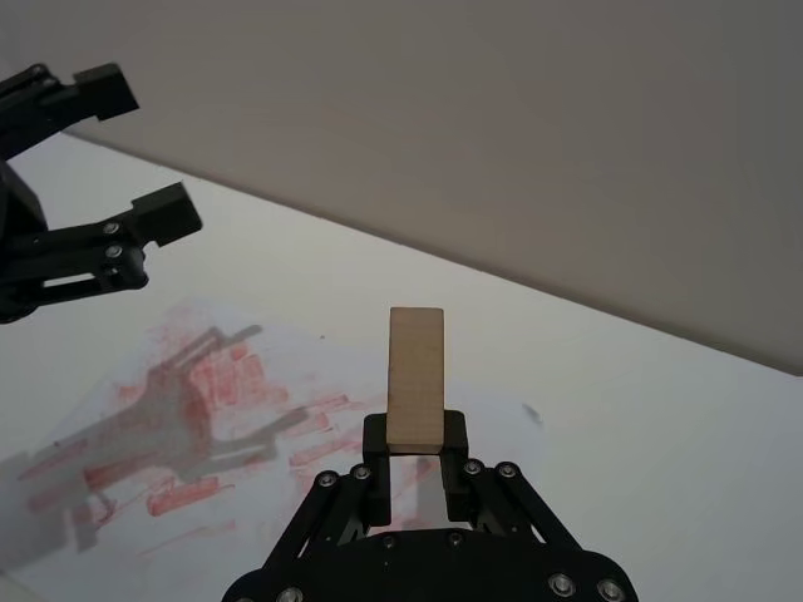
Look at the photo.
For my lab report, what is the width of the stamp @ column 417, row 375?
1.8 centimeters
